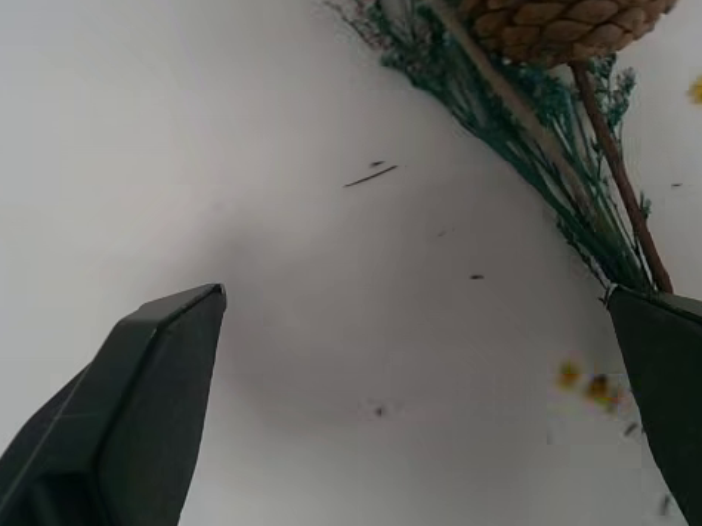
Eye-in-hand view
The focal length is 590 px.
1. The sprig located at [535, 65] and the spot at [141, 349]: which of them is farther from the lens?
Looks like the sprig located at [535, 65].
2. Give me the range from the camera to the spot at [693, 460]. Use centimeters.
7.8 cm.
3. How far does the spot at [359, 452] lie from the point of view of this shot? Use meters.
I'd say 0.119 m.
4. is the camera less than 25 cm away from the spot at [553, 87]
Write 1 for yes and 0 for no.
1
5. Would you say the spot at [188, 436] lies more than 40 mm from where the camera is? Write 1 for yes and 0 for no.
1
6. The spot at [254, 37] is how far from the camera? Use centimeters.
Close to 12.9 cm.
